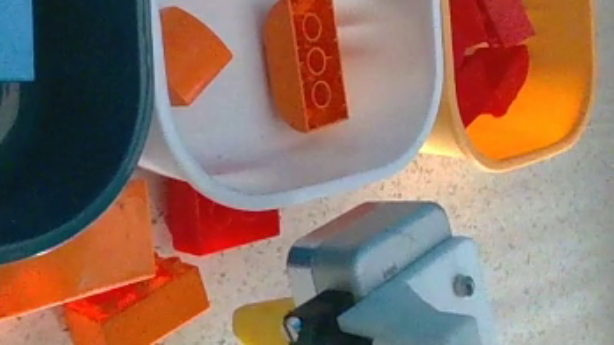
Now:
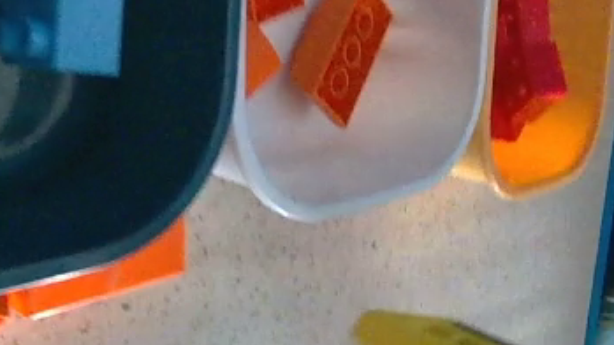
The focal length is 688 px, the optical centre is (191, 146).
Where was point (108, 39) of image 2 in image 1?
[20, 46]
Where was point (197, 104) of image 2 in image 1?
[121, 99]
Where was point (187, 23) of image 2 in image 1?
[107, 27]
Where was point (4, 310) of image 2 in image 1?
out of view
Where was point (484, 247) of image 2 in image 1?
[497, 229]
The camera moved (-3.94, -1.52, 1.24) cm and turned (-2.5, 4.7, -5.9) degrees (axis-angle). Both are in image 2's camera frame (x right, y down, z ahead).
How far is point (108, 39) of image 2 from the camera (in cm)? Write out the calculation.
Same point in image 1: (20, 46)
Lens distortion: small
Without the rotation = (20, 46) rotated by (2.5, -4.7, 5.9) degrees = (-30, -8)
Disparity in x = -30 − 108 = -138 px
Pixels from centre = -30 − 191 = -221 px
Depth = (focal length × move right − pixels from centre × move ahead) / disparity = (688 × (-3.94) − (-221) × 1.24) / (-138) = (-2710.72 − (-274.04)) / (-138) = -2436.68 / (-138) = 17.7 cm
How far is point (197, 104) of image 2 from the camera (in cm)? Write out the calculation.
Same point in image 1: (121, 99)
Lens distortion: small
Without the rotation = (121, 99) rotated by (2.5, -4.7, 5.9) degrees = (70, 58)
Disparity in x = 70 − 197 = -127 px
Pixels from centre = 70 − 191 = -121 px
Depth = (focal length × move right − pixels from centre × move ahead) / disparity = (688 × (-3.94) − (-121) × 1.24) / (-127) = (-2710.72 − (-150.04)) / (-127) = -2560.68 / (-127) = 20.2 cm
